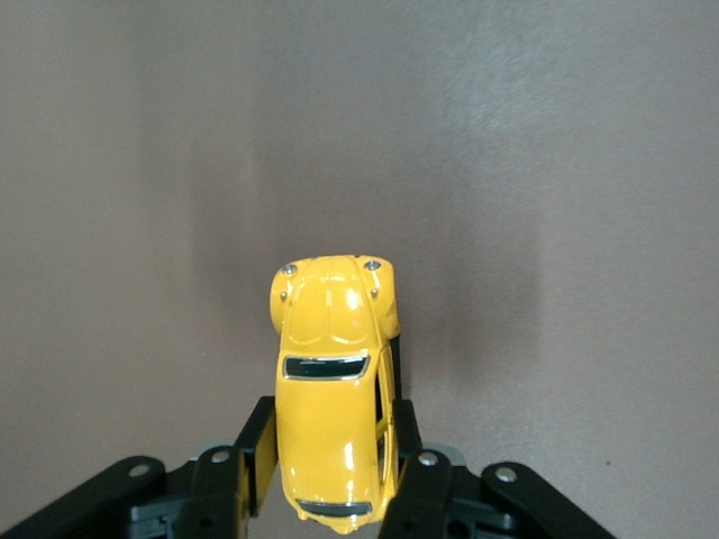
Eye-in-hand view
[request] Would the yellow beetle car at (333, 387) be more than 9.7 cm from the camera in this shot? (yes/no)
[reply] Yes
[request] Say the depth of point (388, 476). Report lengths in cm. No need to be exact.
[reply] Roughly 15 cm
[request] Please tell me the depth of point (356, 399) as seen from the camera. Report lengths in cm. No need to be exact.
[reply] Roughly 15 cm
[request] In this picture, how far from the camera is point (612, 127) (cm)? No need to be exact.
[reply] Roughly 16 cm
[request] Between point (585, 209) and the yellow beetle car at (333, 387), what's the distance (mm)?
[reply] Roughly 113 mm
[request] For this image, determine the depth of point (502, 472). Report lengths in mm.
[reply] Roughly 110 mm
